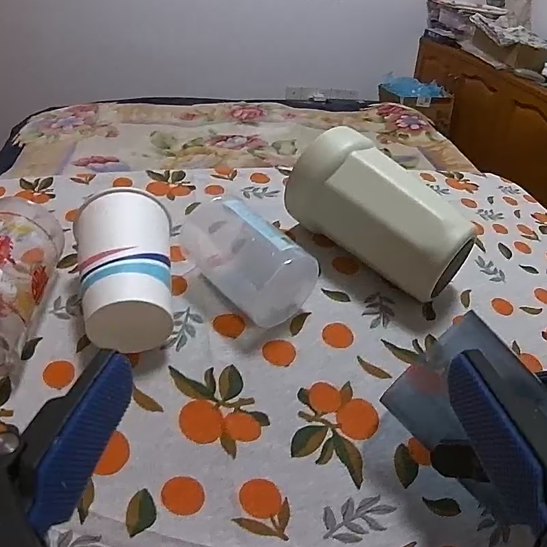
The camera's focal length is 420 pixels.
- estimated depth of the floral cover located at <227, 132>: 1219 mm
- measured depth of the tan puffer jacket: not visible
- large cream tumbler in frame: yes
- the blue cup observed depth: 187 mm
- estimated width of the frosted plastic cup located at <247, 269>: 54 mm
